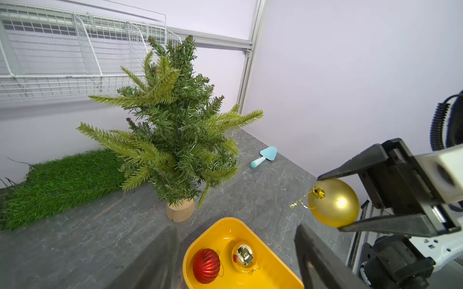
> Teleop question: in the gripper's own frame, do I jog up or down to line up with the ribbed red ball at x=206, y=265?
down
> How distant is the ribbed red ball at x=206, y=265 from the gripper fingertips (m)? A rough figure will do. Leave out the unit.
0.30
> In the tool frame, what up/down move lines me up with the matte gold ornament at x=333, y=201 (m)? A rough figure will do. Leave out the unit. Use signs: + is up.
-0.05
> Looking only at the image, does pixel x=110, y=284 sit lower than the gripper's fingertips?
yes
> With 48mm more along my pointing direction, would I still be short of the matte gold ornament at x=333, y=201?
yes
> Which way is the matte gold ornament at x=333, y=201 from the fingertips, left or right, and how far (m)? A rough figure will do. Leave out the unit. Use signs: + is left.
-0.11
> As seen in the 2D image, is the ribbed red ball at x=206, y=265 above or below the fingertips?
below
